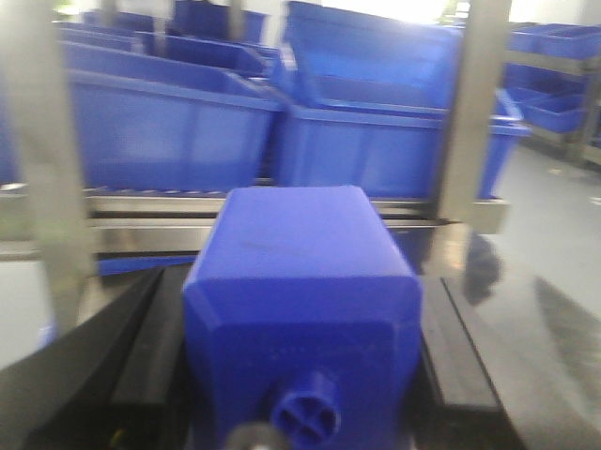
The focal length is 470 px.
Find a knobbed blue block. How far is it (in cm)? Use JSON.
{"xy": [301, 320], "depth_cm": 7.9}
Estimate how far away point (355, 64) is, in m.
1.02
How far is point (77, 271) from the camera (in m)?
0.63
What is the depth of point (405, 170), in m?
0.83
